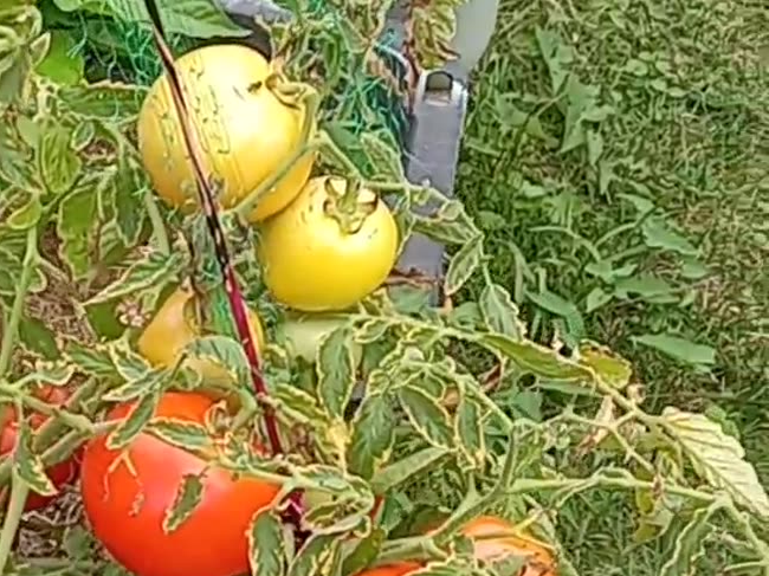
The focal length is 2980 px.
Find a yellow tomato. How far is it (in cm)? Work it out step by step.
Location: (224, 130)
Edge pixels: (157, 81), (299, 188)
Size in the image = √((299 - 157)² + (188 - 81)²) = 178 px
True size ≈ 7.1 cm
Depth = focal length · true size / size in the image = 2980 · 7.1 / 178 = 118.9 cm
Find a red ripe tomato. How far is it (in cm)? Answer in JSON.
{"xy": [156, 490], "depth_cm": 110.9}
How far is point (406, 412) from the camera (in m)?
1.167
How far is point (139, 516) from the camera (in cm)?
111.3
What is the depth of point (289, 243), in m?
1.189
